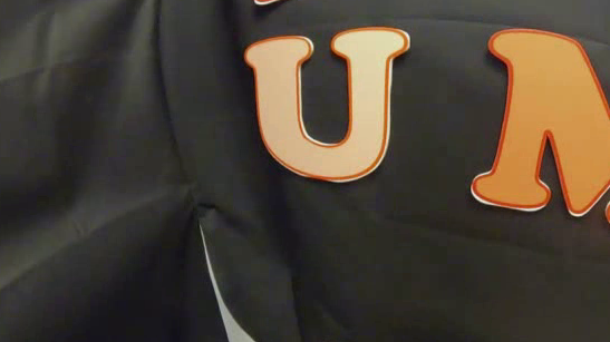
Does the spot at x=471, y=181 fall at a range of less than 40 inches from the camera? Return a boolean.
Answer: True
What's the camera depth reading for the spot at x=535, y=18, in inches?
Answer: 15.5
Which of these two is further from the camera: the spot at x=512, y=45, the spot at x=339, y=202?
Answer: spot at x=339, y=202
Where along the depth axis is the spot at x=523, y=27, counting from the camera, in inches?
Answer: 16.0
Give the depth of the spot at x=181, y=329 relative to the camera. I need it in inches.
Answer: 34.3
what's the real distance the spot at x=181, y=329 to the spot at x=471, y=181
I need it in inches.
Answer: 33.6
For this image, determine the depth of the spot at x=569, y=178. I need it in inches.
Answer: 15.9
Distance from the spot at x=339, y=202 to the spot at x=535, y=18, in inches?
Answer: 19.7
